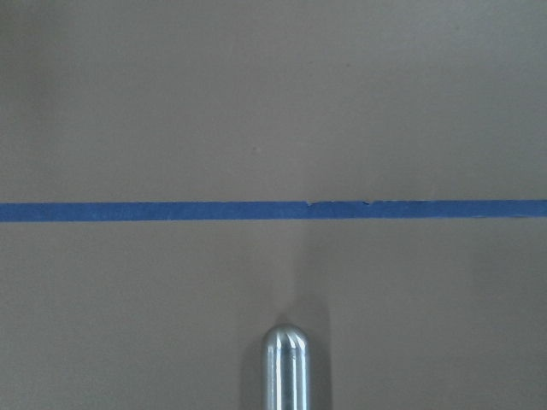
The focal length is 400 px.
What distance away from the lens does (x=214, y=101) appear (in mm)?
218

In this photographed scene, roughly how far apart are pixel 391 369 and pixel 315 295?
0.06 meters

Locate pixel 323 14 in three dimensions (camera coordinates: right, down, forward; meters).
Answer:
(0.028, -0.109, 0.225)

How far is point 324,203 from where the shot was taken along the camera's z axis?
21.9 centimetres

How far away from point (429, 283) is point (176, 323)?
0.458 feet

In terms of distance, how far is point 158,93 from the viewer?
217 millimetres

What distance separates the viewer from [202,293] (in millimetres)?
213

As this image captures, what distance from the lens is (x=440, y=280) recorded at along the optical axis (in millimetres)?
221

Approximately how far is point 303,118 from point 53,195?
0.14 m

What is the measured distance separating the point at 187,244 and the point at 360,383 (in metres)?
0.12

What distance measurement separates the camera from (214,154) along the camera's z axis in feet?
0.71

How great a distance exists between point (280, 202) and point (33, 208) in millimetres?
131

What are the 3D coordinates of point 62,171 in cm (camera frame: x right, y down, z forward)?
(-11.2, -1.9, 21.1)

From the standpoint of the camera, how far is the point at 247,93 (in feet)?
0.72

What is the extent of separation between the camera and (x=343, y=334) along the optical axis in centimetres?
21.6

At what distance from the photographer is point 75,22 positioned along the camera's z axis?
8.51 inches

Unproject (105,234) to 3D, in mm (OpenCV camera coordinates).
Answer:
(-89, 14, 211)

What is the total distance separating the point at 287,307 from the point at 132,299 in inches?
3.24
